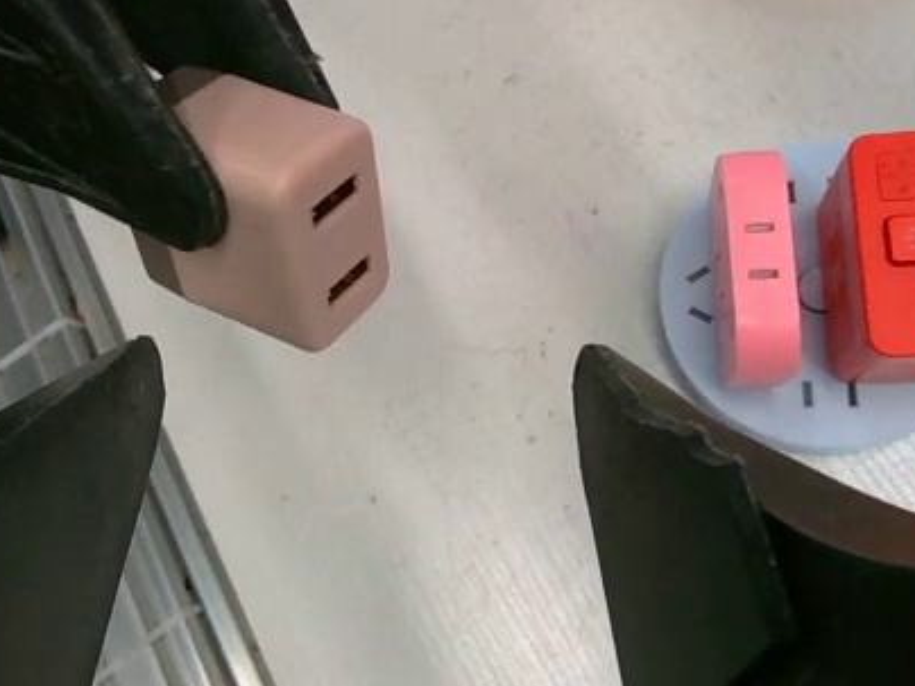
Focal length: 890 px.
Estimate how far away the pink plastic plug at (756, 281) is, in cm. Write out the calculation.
Physical size ≈ 6.5 cm
Endpoints: (750, 152), (761, 387)
Apparent size = √((761 - 750)² + (387 - 152)²) = 235 px
Depth = focal length × physical size / apparent size = 890 × 6.5 / 235 = 24.6 cm
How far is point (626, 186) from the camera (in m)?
0.339
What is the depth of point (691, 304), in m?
0.294
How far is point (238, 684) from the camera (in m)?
0.346
